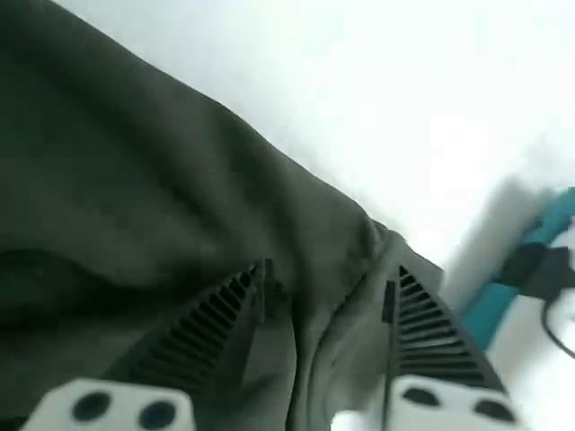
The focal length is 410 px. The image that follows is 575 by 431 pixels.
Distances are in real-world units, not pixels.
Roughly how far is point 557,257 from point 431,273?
0.147 feet

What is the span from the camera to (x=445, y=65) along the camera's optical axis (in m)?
0.17

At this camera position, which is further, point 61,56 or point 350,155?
point 350,155

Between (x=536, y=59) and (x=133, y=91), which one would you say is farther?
(x=536, y=59)

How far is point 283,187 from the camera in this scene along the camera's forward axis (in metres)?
0.14

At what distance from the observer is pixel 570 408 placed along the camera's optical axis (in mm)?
141

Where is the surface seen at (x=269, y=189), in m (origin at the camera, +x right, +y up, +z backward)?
(-0.004, 0.007, -0.144)

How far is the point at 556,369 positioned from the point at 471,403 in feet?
0.31

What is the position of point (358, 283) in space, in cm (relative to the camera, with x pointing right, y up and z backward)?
(2.9, -2.8, -15.5)

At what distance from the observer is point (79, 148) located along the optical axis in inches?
5.37

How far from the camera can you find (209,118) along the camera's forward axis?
13.9 centimetres

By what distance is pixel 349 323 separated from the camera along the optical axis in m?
0.15

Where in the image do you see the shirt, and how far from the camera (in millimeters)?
(136, 180), 140 millimeters

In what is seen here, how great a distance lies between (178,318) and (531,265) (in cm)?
13.7

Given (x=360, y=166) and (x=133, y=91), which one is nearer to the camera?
(x=133, y=91)

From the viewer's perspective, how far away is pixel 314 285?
0.495 ft

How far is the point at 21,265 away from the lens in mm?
138

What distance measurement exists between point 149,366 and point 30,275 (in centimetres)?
7.8
